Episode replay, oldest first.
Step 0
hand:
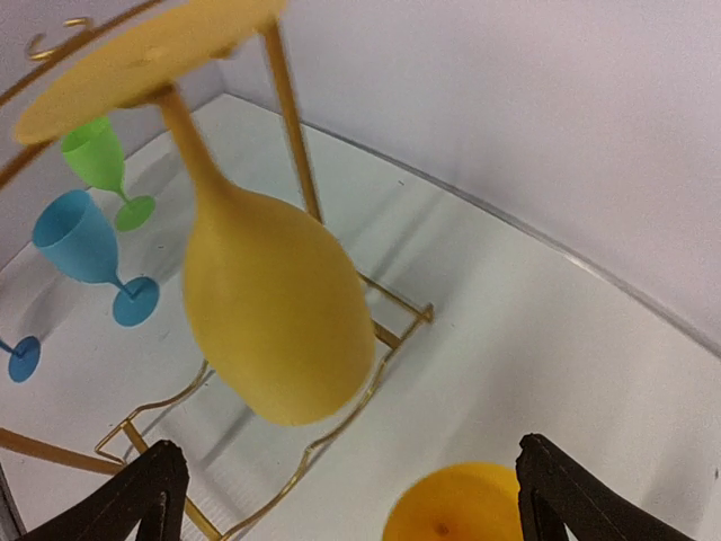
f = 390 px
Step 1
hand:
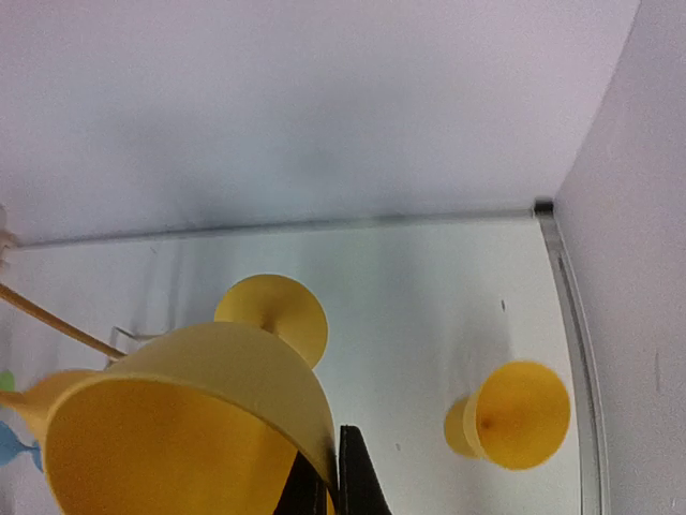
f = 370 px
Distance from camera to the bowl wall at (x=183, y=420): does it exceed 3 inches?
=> Yes
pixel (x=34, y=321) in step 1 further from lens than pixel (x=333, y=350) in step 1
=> Yes
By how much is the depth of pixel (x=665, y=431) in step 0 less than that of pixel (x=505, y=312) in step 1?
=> 6.1 inches
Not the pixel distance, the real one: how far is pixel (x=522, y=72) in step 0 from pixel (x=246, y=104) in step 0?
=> About 21.3 inches
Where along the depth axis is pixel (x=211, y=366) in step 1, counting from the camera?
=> About 3.1 inches
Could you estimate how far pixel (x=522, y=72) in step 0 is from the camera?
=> About 13.1 inches
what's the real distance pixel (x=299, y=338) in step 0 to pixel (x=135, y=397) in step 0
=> About 13.7 inches
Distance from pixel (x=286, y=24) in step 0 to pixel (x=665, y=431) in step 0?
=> About 28.3 inches
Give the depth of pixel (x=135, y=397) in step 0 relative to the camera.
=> About 14.7 inches
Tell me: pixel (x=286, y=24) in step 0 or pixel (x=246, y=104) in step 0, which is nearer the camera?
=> Pixel (x=286, y=24) in step 0
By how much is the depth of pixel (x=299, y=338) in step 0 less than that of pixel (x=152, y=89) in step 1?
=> 8.6 inches
